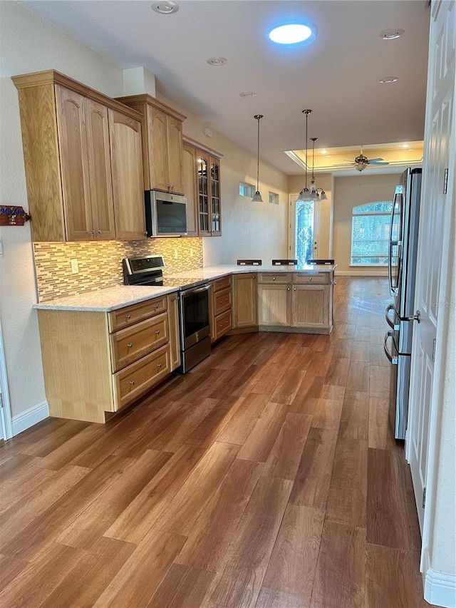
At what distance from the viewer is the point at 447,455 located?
145cm

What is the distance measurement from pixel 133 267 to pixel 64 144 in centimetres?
143

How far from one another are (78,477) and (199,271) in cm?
337

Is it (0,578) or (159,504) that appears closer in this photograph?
(0,578)

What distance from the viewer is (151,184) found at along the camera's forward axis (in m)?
3.78

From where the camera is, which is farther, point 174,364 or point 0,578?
point 174,364

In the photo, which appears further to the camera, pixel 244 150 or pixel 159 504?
pixel 244 150

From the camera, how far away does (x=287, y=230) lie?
1134 cm

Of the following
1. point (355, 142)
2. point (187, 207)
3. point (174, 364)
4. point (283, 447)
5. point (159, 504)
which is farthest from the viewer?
point (355, 142)

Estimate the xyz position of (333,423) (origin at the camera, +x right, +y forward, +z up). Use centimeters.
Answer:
(77, 298, -87)

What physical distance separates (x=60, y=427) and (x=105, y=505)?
3.53 ft

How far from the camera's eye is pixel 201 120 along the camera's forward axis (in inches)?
212

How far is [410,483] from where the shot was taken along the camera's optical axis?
225cm

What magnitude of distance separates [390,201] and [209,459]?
1067 centimetres

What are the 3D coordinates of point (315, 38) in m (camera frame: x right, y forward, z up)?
(0.68, 3.21, 2.08)

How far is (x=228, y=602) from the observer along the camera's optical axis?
60.9 inches

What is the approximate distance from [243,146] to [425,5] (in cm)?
443

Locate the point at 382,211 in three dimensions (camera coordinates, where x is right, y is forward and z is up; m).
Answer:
(4.41, 11.67, 2.64)

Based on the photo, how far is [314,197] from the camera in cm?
589

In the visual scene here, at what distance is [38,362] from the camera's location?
3.08m

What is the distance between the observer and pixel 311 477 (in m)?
2.34

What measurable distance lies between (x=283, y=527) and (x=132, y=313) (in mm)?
1834

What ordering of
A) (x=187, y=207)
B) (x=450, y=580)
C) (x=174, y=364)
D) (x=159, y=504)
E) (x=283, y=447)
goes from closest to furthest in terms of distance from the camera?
(x=450, y=580) < (x=159, y=504) < (x=283, y=447) < (x=174, y=364) < (x=187, y=207)
